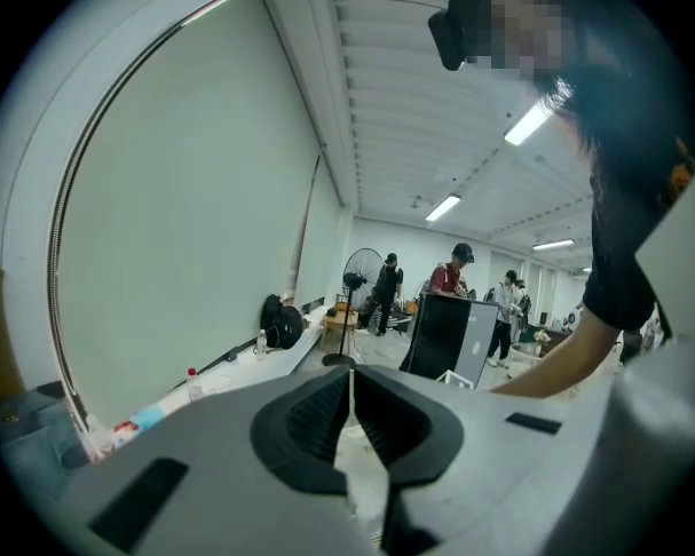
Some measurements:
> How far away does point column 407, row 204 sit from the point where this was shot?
roughly 136.8 in
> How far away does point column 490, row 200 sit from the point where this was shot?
roughly 94.6 in
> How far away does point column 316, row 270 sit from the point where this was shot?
roughly 101.0 in
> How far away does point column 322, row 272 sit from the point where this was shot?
roughly 114.0 in
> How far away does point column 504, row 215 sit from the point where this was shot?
roughly 104.7 in
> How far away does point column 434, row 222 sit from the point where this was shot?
roughly 154.0 in
